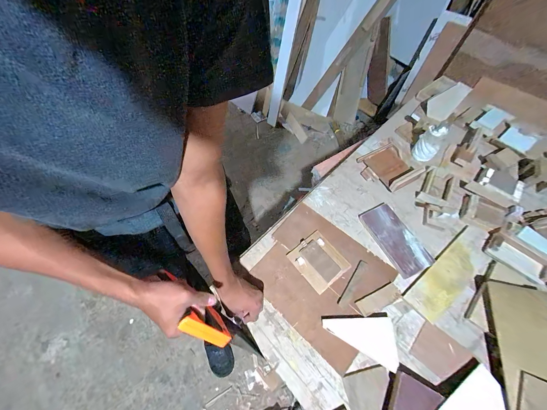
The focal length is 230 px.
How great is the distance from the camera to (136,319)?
47.81 inches

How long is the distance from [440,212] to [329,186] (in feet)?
0.998

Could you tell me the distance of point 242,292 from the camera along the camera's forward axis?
0.505 metres

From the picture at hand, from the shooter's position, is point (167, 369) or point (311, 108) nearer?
point (167, 369)

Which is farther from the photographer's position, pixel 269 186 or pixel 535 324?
pixel 269 186

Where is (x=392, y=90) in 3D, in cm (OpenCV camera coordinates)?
(92.0, -88.8, 178.5)

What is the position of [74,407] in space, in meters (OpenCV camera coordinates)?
(-0.919, 0.938, 1.066)

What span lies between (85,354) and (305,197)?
1380 mm

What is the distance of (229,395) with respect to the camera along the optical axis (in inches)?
41.70

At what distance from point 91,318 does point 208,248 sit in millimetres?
1306

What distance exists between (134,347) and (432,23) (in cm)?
262.0

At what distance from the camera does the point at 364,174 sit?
2.475 ft

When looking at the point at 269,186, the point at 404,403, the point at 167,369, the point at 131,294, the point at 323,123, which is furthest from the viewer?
the point at 323,123

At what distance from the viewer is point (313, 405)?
488 millimetres

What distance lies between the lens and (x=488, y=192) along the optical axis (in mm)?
662

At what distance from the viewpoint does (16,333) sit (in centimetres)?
122.5

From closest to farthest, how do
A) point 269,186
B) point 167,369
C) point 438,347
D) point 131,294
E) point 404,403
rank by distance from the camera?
1. point 131,294
2. point 404,403
3. point 438,347
4. point 167,369
5. point 269,186

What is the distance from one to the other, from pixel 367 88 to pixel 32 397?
9.493 ft

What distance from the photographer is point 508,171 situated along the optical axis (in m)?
0.703

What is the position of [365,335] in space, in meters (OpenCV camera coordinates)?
(0.210, 0.298, 0.526)

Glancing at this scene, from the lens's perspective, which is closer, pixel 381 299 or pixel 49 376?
pixel 381 299

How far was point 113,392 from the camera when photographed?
109.6 centimetres

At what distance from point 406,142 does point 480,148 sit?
25.5cm
